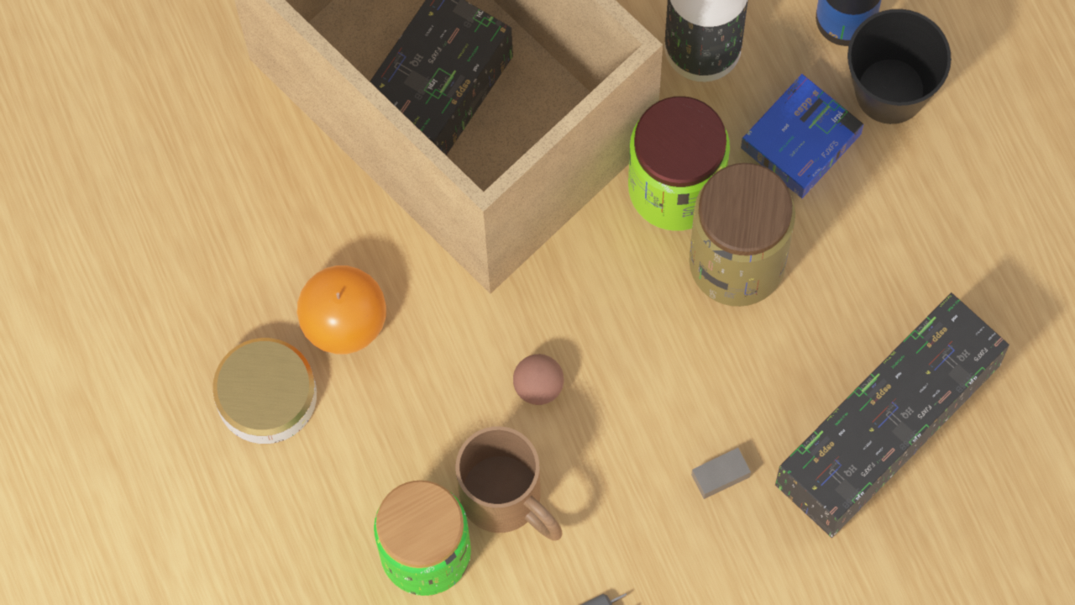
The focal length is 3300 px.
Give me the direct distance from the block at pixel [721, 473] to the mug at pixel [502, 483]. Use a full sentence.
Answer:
In the real scene, the block at pixel [721, 473] and the mug at pixel [502, 483] are separated by 0.18 m, point to point.
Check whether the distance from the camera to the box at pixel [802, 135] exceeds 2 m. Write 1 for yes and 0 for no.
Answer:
1
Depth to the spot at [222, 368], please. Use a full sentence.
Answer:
Looking through the camera, the spot at [222, 368] is about 2.76 m away.
